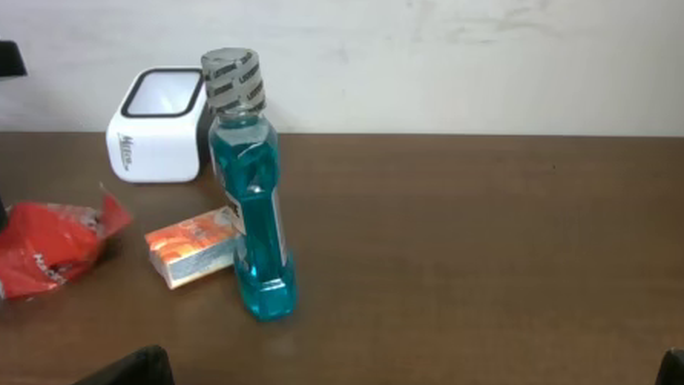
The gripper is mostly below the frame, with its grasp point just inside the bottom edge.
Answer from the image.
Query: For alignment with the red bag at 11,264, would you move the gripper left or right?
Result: left
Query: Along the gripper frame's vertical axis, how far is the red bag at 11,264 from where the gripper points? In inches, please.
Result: down by 4.6 inches
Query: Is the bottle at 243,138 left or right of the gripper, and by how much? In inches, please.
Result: left by 3.8 inches
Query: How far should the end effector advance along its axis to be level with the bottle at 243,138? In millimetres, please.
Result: 193 millimetres
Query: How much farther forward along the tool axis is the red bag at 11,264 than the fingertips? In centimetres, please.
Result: 21.7 centimetres
